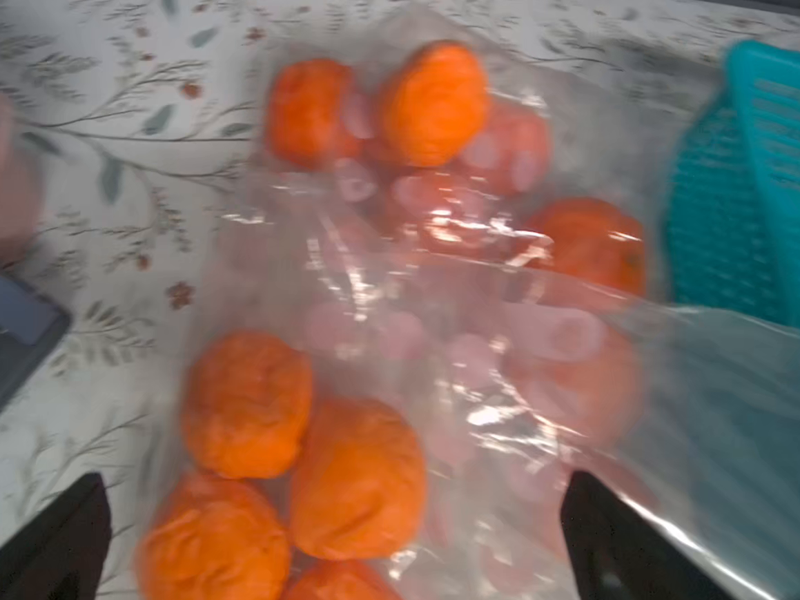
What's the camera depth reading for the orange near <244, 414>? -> 21.2 cm
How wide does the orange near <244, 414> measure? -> 6.0 cm
